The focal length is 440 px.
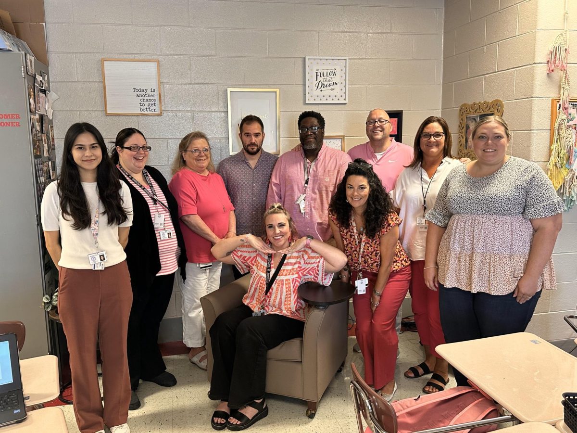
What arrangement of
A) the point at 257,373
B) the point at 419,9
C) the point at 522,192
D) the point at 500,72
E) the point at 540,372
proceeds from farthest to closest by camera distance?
1. the point at 419,9
2. the point at 500,72
3. the point at 257,373
4. the point at 522,192
5. the point at 540,372

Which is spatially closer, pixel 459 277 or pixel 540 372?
pixel 540 372

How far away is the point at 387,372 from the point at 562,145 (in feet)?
5.97

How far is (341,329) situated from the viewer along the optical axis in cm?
283

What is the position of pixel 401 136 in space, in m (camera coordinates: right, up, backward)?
(0.97, 0.68, -3.79)

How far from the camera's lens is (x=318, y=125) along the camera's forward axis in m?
3.03

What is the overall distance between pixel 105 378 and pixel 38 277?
2.80ft

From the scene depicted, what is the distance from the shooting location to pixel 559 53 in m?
2.79

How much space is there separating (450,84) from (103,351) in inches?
128

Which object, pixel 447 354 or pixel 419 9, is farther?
pixel 419 9

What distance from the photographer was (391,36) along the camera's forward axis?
3678 mm

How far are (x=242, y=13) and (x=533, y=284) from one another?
9.01 feet

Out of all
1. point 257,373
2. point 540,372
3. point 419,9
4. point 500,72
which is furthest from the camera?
point 419,9

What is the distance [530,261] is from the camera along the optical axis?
6.88 feet

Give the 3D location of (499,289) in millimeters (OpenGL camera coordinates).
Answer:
(1010, -349, -2127)

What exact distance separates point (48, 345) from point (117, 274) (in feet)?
3.38

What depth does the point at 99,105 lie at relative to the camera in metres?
3.29

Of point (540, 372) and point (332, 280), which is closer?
point (540, 372)

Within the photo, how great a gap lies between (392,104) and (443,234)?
1.68 meters

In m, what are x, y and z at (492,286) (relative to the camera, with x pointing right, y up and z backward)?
(0.98, -0.33, -2.14)

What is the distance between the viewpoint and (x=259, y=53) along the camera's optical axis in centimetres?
347

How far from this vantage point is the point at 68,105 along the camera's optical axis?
3.24m

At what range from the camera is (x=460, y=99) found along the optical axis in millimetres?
3586
